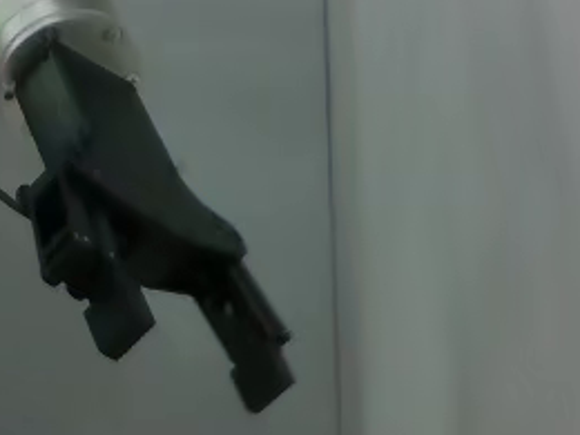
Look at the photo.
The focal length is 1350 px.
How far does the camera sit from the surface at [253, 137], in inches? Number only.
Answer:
70.9
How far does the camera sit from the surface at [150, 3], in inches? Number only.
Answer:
70.4
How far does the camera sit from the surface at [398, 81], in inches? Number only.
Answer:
59.7
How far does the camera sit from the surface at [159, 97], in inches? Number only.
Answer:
71.0
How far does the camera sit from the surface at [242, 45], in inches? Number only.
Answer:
70.4
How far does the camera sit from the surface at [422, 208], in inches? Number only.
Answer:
57.4
